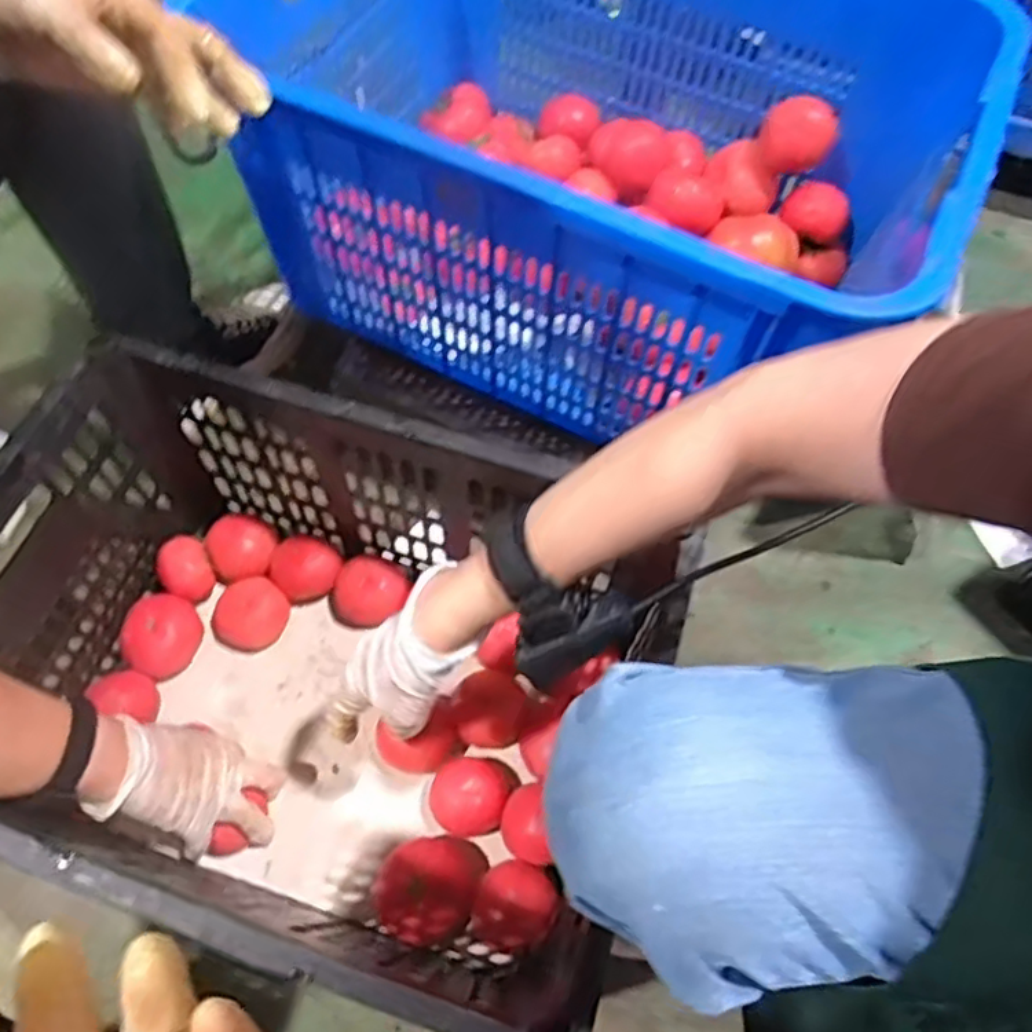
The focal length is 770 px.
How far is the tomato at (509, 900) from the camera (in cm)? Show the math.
Endpoints: (515, 859), (515, 952)
True size ≈ 7.9 cm
Size in the image = 952 - 859 = 93 px
Distance from the camera = focal length * true size / size in the image = 770 * 7.9 / 93 = 65.4 cm
